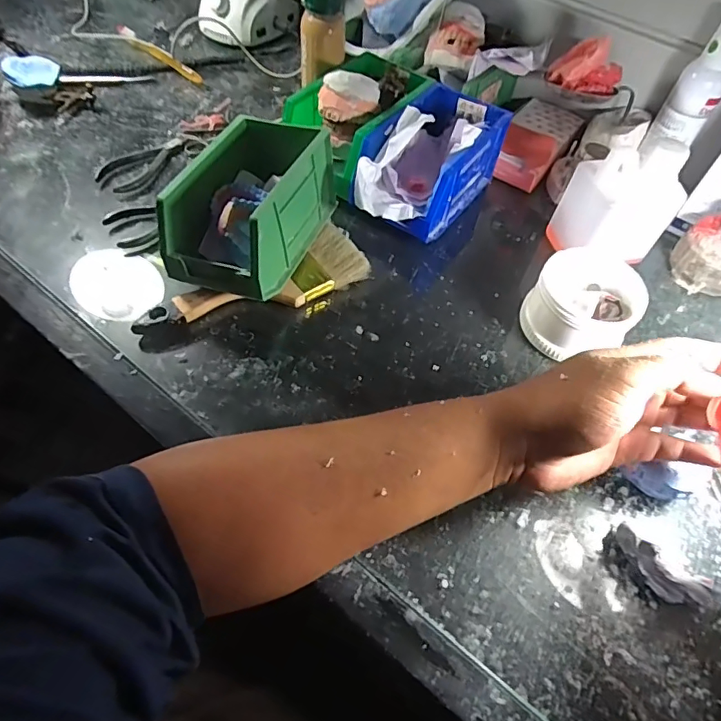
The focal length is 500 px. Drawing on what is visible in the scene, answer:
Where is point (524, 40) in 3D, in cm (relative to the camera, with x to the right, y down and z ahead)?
(20.6, -40.3, 63.1)

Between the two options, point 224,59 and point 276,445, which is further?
point 224,59

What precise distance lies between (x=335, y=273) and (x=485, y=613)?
318 millimetres

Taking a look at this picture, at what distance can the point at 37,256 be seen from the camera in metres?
0.496

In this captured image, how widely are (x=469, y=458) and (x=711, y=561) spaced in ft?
0.734

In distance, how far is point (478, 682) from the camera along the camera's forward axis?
323 millimetres

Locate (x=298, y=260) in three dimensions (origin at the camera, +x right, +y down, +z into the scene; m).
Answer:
(-0.059, -0.096, 0.483)

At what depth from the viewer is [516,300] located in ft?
1.673

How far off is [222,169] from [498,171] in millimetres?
323

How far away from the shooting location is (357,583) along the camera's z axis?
35.2 centimetres

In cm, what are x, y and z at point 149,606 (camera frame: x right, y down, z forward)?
(-11.1, 13.0, 26.5)

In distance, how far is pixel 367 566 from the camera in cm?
35.8

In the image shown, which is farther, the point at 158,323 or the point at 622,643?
the point at 158,323

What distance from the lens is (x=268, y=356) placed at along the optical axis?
44.8cm

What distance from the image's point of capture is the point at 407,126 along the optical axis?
50.9cm

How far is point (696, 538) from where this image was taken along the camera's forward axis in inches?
15.13

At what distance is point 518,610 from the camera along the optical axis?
0.347 m

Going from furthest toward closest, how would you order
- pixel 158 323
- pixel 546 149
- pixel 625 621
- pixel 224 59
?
pixel 224 59 → pixel 546 149 → pixel 158 323 → pixel 625 621

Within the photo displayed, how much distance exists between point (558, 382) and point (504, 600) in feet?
0.528

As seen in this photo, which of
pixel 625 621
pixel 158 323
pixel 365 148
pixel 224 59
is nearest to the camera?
pixel 625 621

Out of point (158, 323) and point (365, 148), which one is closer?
point (158, 323)

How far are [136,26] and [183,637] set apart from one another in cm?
85.4

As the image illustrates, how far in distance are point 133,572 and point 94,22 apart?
2.849 ft
